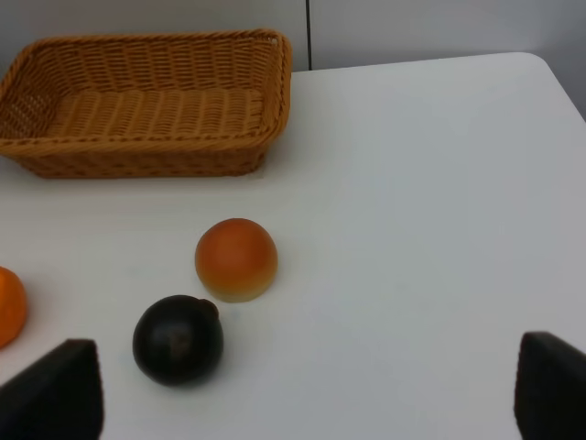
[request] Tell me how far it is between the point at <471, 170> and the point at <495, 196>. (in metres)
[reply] 0.039 m.
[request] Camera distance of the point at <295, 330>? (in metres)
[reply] 0.431 m.
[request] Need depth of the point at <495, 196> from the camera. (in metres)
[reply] 0.518 m.
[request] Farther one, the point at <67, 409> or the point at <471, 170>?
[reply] The point at <471, 170>.
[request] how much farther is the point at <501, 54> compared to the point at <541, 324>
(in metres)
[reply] 0.254 m.
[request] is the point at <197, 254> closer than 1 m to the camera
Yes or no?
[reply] Yes.
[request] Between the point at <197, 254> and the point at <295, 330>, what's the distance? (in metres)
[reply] 0.098 m.
